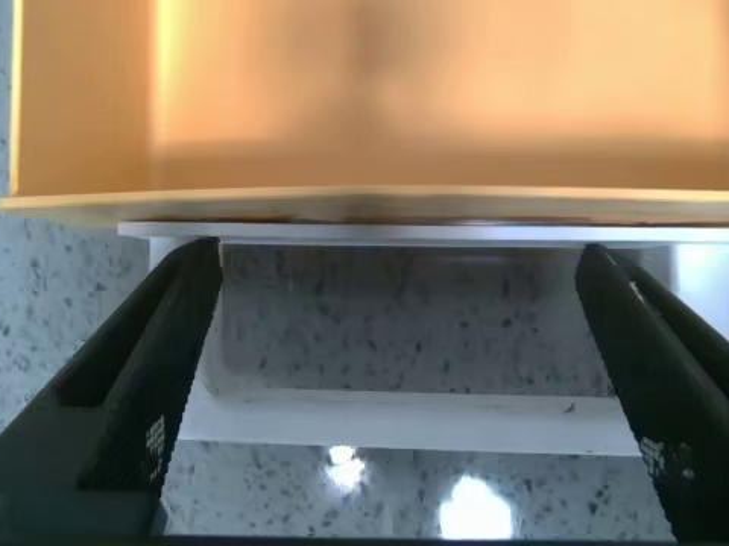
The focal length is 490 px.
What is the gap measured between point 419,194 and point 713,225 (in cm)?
7.8

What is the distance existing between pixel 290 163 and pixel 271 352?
0.063 meters

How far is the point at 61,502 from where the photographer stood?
0.061 metres

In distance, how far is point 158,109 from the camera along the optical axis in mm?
160

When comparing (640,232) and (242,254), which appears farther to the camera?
(242,254)

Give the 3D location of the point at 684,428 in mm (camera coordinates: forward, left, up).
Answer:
(81, -53, -26)

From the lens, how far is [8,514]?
61mm

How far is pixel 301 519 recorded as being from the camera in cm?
16.4

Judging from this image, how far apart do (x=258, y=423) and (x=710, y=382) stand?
100 millimetres

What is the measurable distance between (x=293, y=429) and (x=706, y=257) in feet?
0.384

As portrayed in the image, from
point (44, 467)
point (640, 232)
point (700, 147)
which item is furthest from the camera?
point (700, 147)

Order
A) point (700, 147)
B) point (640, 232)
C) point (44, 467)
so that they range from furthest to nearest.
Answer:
point (700, 147) > point (640, 232) > point (44, 467)

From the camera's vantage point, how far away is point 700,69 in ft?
0.515

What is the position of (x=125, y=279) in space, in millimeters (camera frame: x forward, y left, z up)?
(170, 83, -2)

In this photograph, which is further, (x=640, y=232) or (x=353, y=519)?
(x=353, y=519)

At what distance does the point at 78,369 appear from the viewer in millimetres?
79

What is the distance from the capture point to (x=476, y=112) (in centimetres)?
15.8

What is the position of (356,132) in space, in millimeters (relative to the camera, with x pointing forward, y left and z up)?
(159, 3, 45)

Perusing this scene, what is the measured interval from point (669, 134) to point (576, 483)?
0.116 meters

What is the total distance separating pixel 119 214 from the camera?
0.115 metres

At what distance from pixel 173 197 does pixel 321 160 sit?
6.6 cm

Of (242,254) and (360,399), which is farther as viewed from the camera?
(242,254)

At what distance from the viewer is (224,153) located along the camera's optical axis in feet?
0.522
